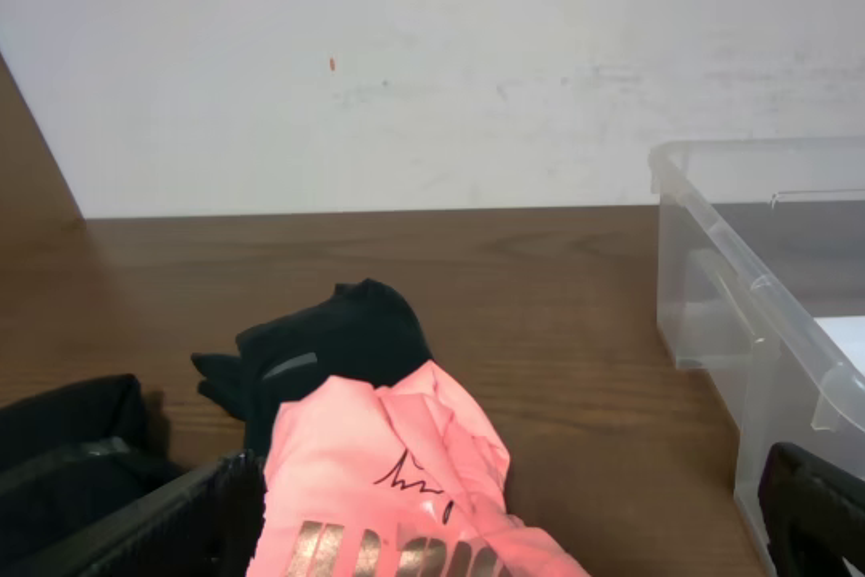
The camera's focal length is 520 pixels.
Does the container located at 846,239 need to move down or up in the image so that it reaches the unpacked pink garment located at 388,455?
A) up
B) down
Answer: B)
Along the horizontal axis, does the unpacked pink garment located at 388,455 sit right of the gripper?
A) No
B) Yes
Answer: A)
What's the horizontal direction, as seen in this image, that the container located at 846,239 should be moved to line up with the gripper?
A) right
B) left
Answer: B)
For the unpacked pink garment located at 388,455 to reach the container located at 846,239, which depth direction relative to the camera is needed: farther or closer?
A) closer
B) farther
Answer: B)
